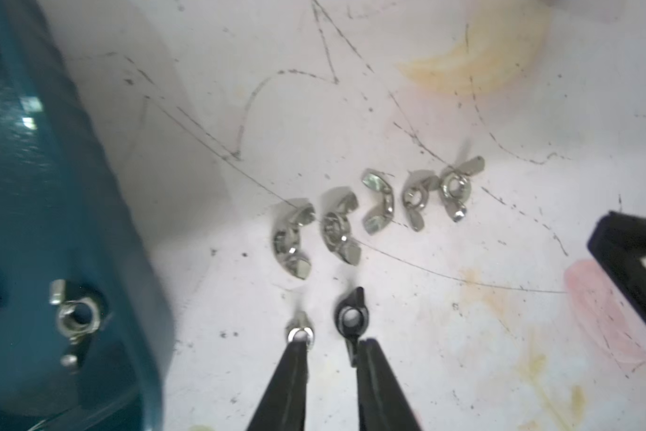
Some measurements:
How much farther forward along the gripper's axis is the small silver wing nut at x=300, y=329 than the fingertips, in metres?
0.066 meters.

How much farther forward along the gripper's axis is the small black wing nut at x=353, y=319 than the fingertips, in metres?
0.072 meters.

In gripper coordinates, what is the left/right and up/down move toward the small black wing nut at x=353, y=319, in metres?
Right: 0.012 meters and down: 0.067 meters.

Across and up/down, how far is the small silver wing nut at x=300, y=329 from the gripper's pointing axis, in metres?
Left: 0.019 meters and down: 0.068 meters.

